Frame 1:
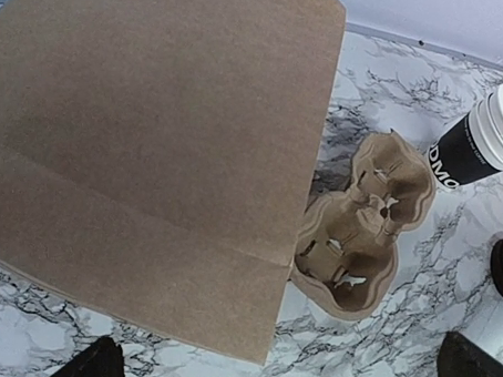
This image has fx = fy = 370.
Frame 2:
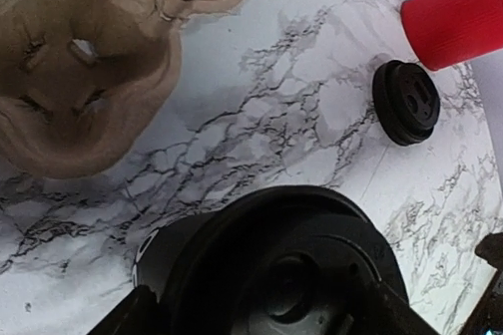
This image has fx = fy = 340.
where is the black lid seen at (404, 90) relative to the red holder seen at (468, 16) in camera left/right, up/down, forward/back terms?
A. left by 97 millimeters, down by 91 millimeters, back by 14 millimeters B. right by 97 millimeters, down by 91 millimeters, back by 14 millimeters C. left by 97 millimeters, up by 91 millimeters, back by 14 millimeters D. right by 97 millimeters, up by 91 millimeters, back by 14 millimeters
A.
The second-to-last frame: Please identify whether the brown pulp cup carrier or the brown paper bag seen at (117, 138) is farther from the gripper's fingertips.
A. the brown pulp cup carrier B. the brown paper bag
A.
